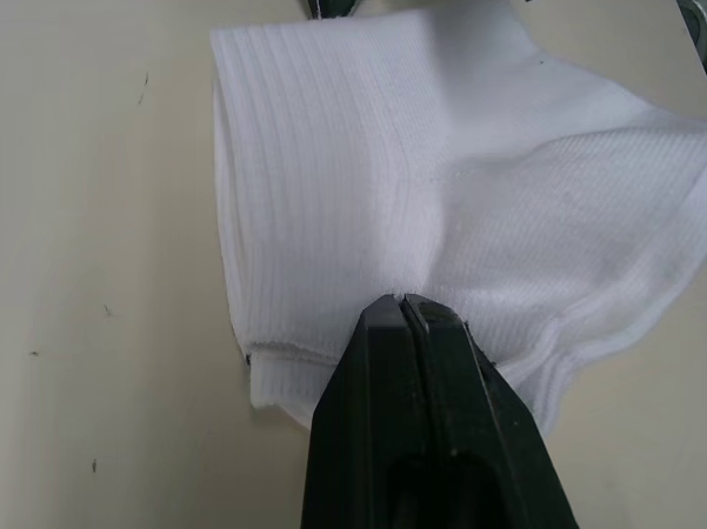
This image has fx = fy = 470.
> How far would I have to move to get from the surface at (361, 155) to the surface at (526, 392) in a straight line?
6.2 centimeters
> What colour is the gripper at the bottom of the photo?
The gripper is black.
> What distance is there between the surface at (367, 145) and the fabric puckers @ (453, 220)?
2.7 centimeters
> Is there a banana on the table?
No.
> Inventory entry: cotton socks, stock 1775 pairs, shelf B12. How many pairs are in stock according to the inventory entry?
1775 pairs
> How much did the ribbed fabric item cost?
Can't tell from the photo.
